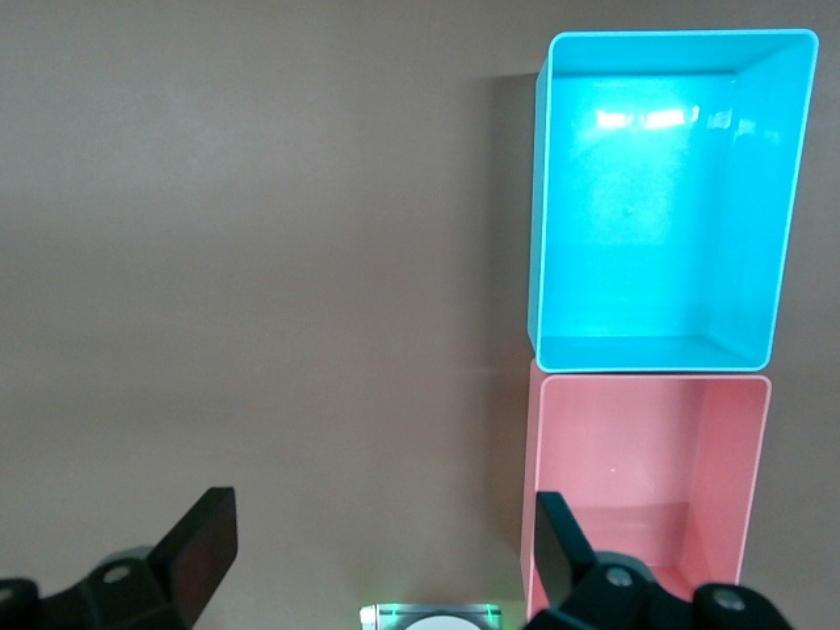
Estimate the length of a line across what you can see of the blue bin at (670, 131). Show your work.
Physical size ≈ 32.1 cm
Opposite edges: (665, 371), (678, 31)
Apparent size = √((678 − 665)² + (371 − 31)²) = 340 px
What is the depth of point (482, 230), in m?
0.588
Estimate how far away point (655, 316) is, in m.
0.609
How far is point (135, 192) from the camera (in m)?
0.583
